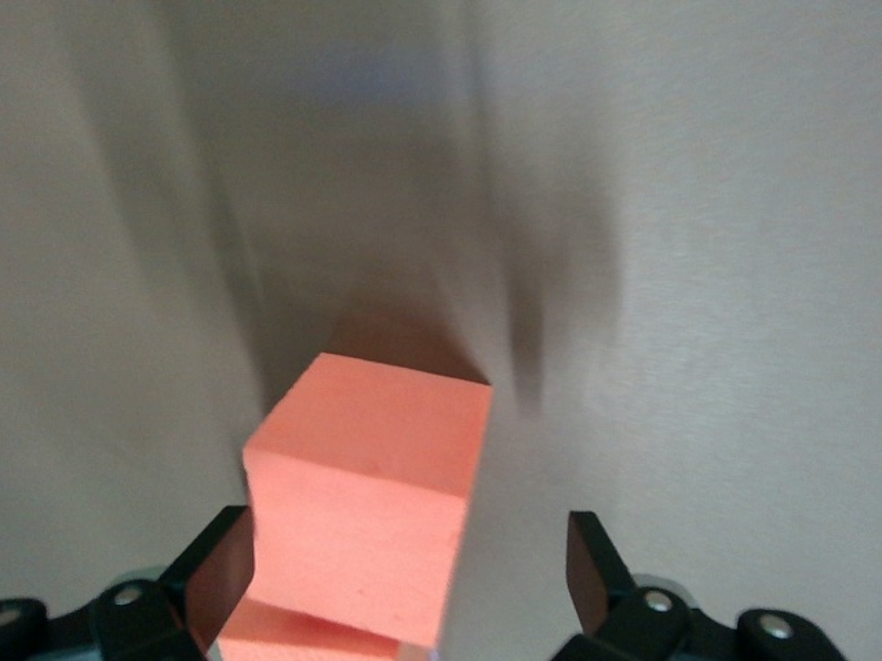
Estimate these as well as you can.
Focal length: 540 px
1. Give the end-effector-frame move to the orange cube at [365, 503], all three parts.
left by 1.0 centimeters, then up by 2.2 centimeters, then back by 2.6 centimeters
